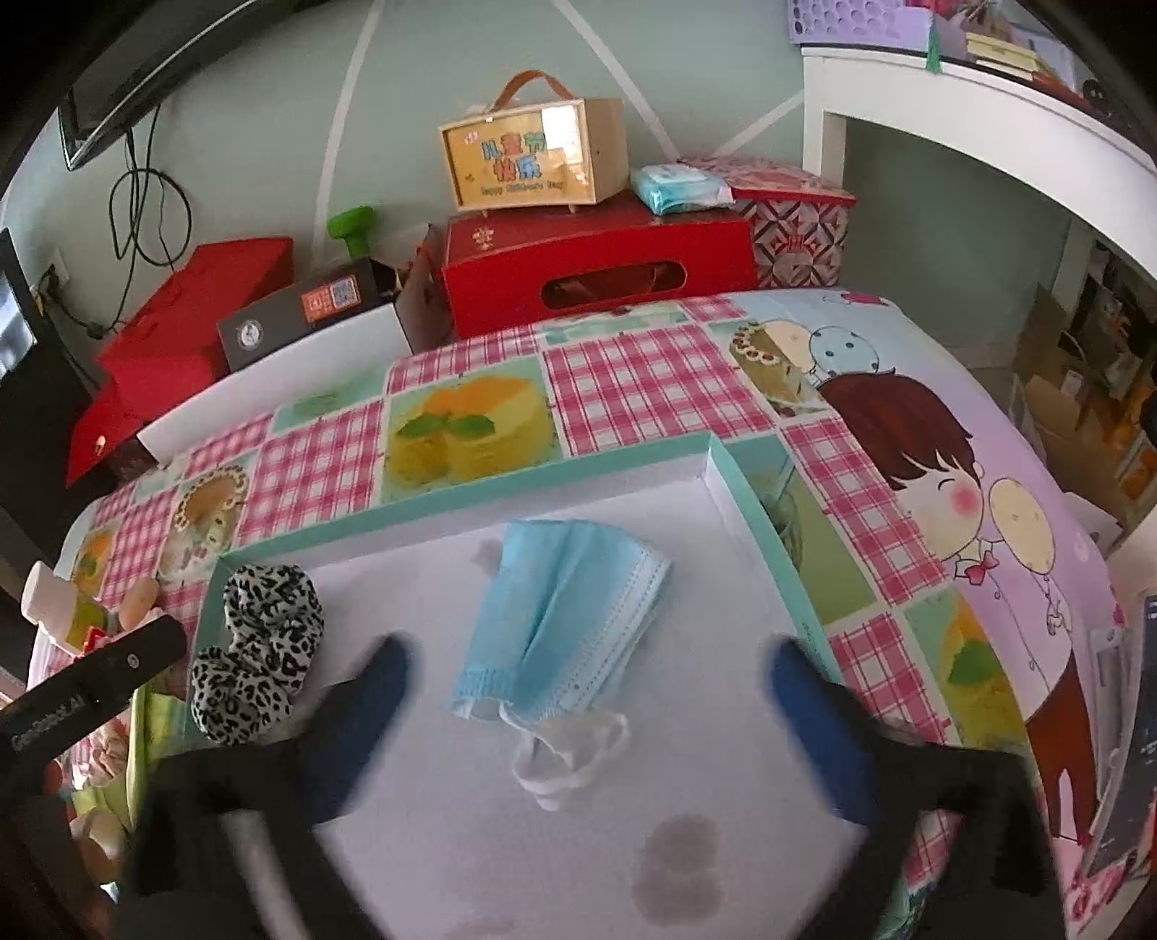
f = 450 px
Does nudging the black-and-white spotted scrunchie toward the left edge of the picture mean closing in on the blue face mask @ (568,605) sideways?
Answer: no
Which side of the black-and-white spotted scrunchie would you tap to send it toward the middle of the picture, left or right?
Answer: left
